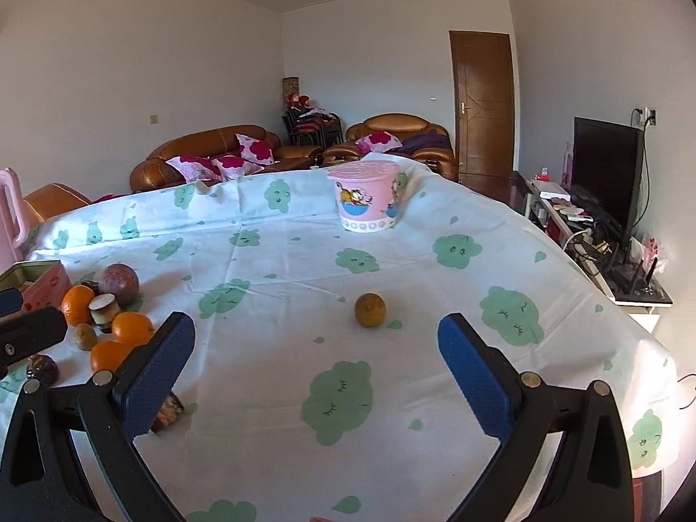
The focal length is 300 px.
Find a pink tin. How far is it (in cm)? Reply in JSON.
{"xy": [366, 186], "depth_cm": 37.7}
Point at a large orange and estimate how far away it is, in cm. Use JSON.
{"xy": [76, 302], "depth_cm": 22.2}
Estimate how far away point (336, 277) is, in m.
0.308
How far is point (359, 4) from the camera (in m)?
3.420
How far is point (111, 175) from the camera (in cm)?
214.8
